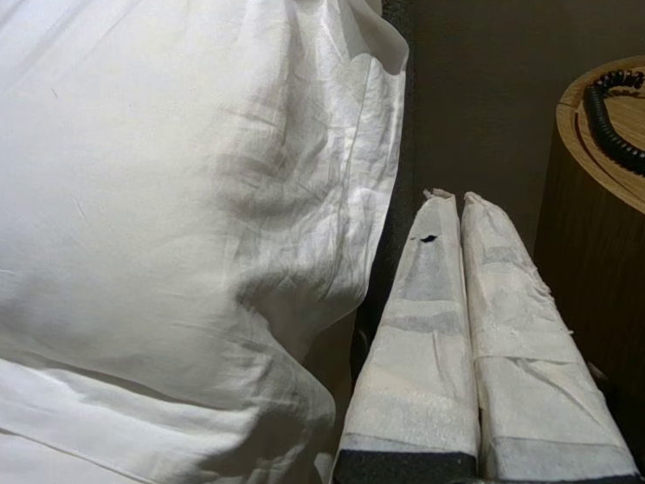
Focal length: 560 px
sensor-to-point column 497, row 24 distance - 26.1 in
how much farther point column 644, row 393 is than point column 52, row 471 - 4.9 in
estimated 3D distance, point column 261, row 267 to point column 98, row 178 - 3.6 in
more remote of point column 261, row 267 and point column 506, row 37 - point column 506, row 37
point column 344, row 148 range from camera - 16.1 in
